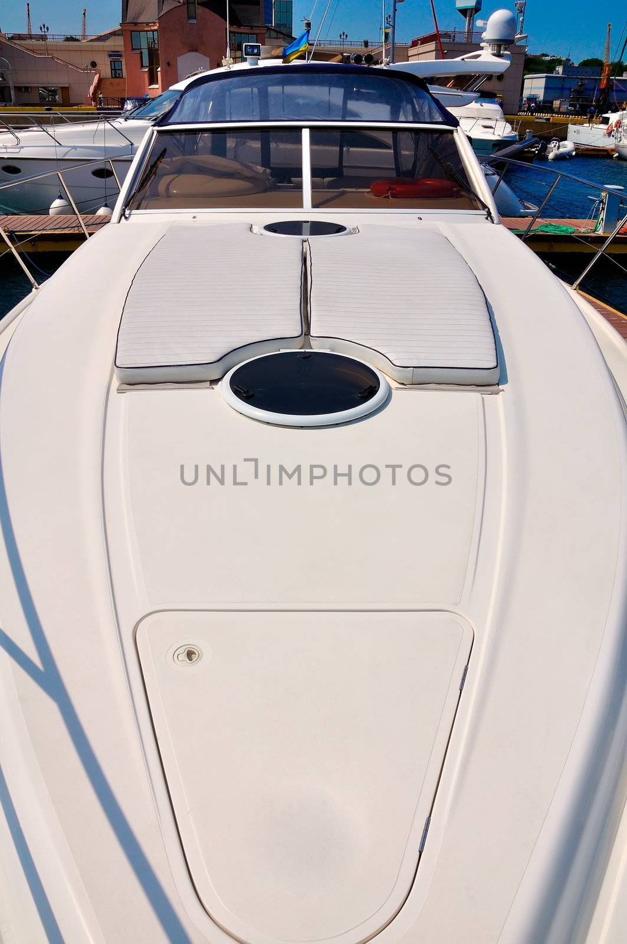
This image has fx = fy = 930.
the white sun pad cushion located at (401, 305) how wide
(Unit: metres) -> ~0.63 metres
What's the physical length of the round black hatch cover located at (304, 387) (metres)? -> ~0.67 metres
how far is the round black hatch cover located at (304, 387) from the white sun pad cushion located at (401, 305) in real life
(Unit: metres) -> ~0.65 metres
